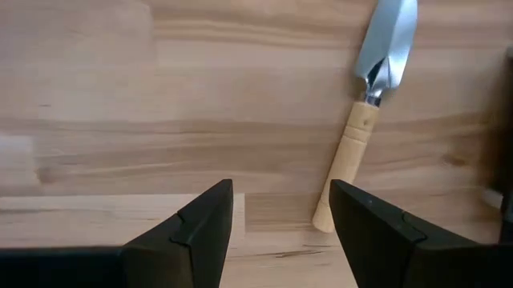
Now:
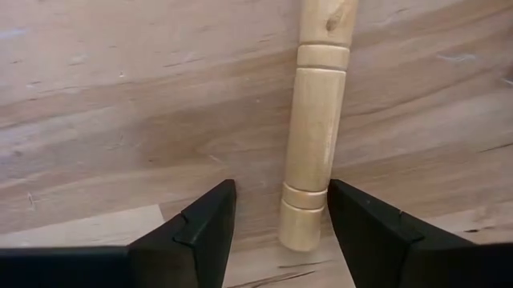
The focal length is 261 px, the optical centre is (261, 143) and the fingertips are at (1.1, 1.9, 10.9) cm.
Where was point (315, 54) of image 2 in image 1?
[355, 132]
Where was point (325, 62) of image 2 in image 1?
[359, 137]
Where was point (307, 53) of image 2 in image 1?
[351, 131]
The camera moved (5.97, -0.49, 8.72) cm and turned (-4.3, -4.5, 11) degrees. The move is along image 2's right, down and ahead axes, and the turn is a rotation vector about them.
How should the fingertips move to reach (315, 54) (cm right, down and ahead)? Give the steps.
Same point in image 1: (355, 132)
Lens distortion: small
With the camera's turn undone = (355, 132) rotated by (4.3, 4.5, -11) degrees = (374, 91)
Shift in x = 374 − 315 = 59 px
Pixels from centre = 374 − 261 = 113 px
Depth = (focal length × move right − pixels from centre × move ahead) ÷ shift = (261 × 5.97 − 113 × 8.72) ÷ 59 = (1558.17 − 985.36) ÷ 59 = 572.81 ÷ 59 = 9.7 cm
Right of the camera = (x − centre x) × depth ÷ focal length = (315 − 261) × 9.7 ÷ 261 = 2.0 cm
Down from the camera = (y − centre y) × depth ÷ focal length = (54 − 143) × 9.7 ÷ 261 = -3.3 cm
Offset = (right, down, depth) − fingertips = (2.0, -3.3, 9.7) − (1.1, 1.9, 10.9) = (0.9, -5.2, -1.2) cm
Between the fingers? no
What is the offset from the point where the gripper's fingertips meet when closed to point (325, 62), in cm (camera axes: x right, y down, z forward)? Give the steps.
Same point in image 1: (359, 137)
Lens distortion: small
With the camera's turn undone = (359, 137) rotated by (4.3, 4.5, -11) degrees = (379, 95)
Shift in x = 379 − 325 = 54 px
Pixels from centre = 379 − 261 = 118 px
Depth = (focal length × move right − pixels from centre × move ahead) ÷ shift = (261 × 5.97 − 118 × 8.72) ÷ 54 = (1558.17 − 1028.96) ÷ 54 = 529.21 ÷ 54 = 9.8 cm
Right of the camera = (x − centre x) × depth ÷ focal length = (325 − 261) × 9.8 ÷ 261 = 2.4 cm
Down from the camera = (y − centre y) × depth ÷ focal length = (62 − 143) × 9.8 ÷ 261 = -3.0 cm
Offset = (right, down, depth) − fingertips = (2.4, -3.0, 9.8) − (1.1, 1.9, 10.9) = (1.3, -4.9, -1.1) cm
Between the fingers? no
